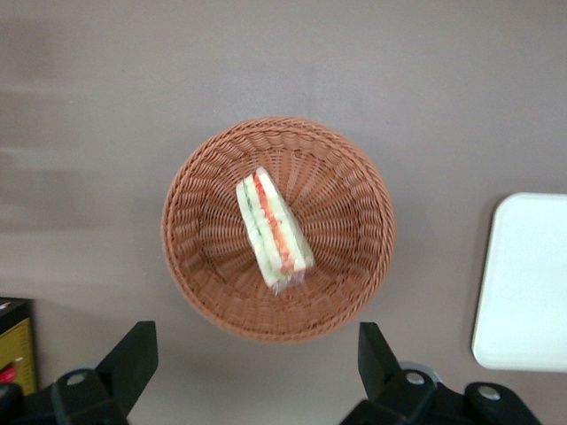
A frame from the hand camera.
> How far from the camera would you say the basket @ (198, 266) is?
47.3 cm
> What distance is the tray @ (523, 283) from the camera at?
49.7 cm
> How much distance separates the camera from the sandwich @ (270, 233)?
38.6 cm
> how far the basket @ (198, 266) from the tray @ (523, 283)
46.7 cm
